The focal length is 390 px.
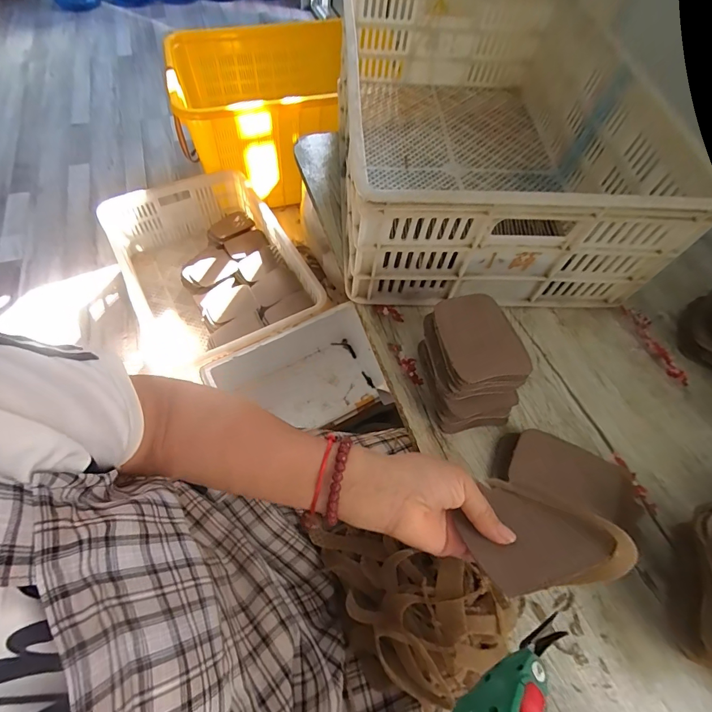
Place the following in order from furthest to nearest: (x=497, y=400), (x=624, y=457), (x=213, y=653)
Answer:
1. (x=624, y=457)
2. (x=497, y=400)
3. (x=213, y=653)

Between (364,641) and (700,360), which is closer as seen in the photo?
(364,641)

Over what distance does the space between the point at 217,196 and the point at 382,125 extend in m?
0.77

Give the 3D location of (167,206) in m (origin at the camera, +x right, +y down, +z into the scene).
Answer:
(-0.648, -0.515, 1.307)

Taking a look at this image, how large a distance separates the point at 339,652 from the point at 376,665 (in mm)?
36

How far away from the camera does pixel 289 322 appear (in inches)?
37.63

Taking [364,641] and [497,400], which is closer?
[364,641]

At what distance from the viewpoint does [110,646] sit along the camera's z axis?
159 mm

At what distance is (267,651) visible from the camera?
296 mm

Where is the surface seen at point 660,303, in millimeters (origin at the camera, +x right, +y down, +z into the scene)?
(460, -81, 628)

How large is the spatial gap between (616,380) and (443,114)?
63.1 centimetres

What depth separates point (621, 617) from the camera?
40.5cm

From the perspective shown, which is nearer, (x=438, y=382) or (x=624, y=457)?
(x=438, y=382)

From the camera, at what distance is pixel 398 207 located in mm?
416

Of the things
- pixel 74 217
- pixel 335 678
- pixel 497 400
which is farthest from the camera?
pixel 74 217

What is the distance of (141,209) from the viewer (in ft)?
4.12

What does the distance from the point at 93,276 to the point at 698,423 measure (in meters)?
1.65

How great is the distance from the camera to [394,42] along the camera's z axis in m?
0.83

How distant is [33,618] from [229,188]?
1410 mm

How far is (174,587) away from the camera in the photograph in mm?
213

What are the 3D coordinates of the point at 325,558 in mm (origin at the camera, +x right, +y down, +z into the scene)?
(-34, 215, 423)

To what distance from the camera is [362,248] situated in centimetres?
47.3

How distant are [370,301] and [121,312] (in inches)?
39.76
